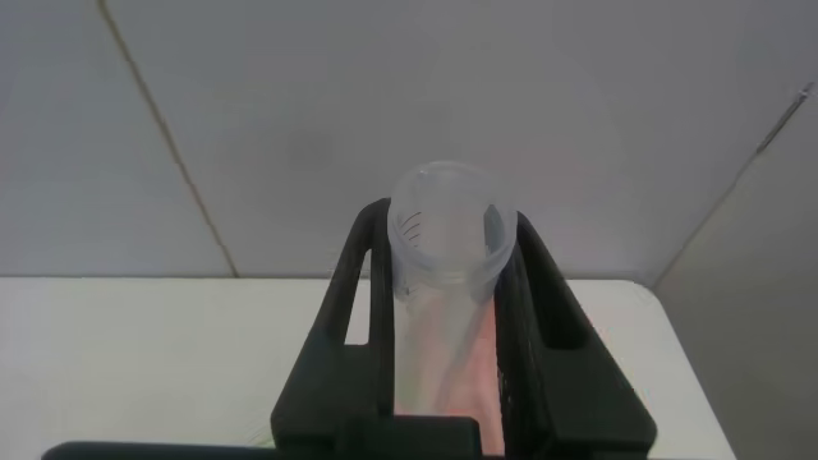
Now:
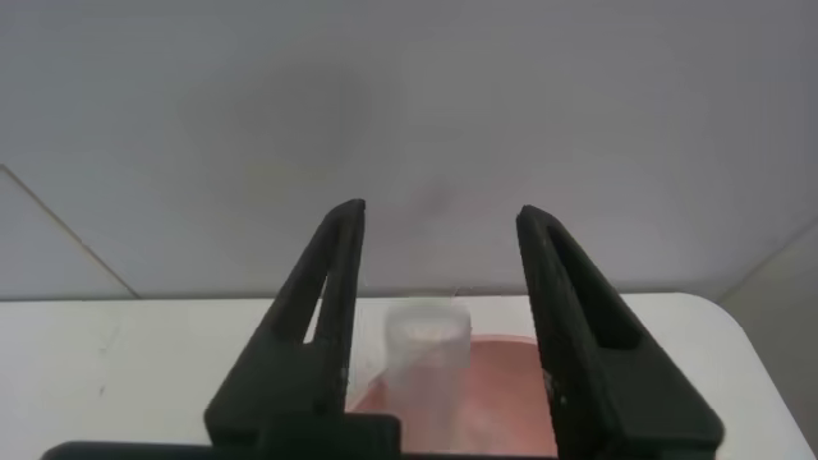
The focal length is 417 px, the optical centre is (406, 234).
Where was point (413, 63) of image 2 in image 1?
[437, 126]
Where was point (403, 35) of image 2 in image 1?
[432, 113]
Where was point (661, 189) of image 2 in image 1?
[591, 201]
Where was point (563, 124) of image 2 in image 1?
[523, 160]
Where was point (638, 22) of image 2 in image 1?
[558, 107]
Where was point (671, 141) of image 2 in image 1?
[591, 170]
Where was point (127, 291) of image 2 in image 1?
[231, 270]
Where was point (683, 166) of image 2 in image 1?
[602, 186]
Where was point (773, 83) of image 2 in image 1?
[642, 138]
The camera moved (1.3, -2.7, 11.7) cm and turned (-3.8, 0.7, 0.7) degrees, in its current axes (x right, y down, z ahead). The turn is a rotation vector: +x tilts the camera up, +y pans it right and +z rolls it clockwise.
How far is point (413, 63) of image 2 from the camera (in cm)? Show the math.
Match in image 1: (437, 126)
Lens distortion: small
Without the rotation = (437, 126) rotated by (3.8, -0.7, -0.7) degrees = (431, 96)
Disparity in y = 96 - 63 = 33 px
Pixels from centre = 96 - 234 = -138 px
Depth = (focal length * move down - pixels from centre * move ahead) / disparity = (417 * (-2.7) - (-138) * 11.7) / 33 = (-1125.9 - (-1614.6)) / 33 = 488.7 / 33 = 14.8 cm
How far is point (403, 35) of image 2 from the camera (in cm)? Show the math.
Match in image 1: (432, 113)
Lens distortion: small
Without the rotation = (432, 113) rotated by (3.8, -0.7, -0.7) degrees = (426, 82)
Disparity in y = 82 - 35 = 47 px
Pixels from centre = 82 - 234 = -152 px
Depth = (focal length * move down - pixels from centre * move ahead) / disparity = (417 * (-2.7) - (-152) * 11.7) / 47 = (-1125.9 - (-1778.4)) / 47 = 652.5 / 47 = 13.9 cm
